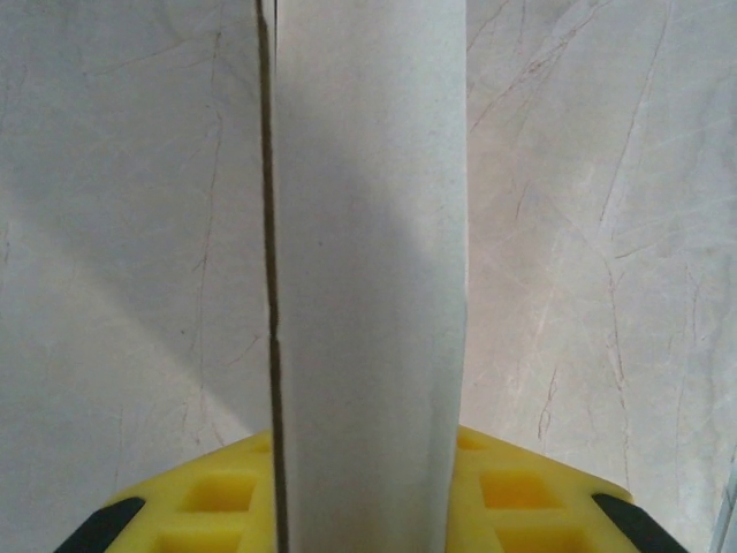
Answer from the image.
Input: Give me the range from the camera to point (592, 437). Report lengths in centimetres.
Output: ~20.1 cm
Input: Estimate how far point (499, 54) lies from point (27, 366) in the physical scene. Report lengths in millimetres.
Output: ~242 mm
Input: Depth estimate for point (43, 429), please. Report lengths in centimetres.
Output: ~18.4 cm
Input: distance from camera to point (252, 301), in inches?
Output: ~7.5 in
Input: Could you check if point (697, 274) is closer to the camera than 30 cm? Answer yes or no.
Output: yes
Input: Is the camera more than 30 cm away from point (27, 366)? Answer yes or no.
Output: no
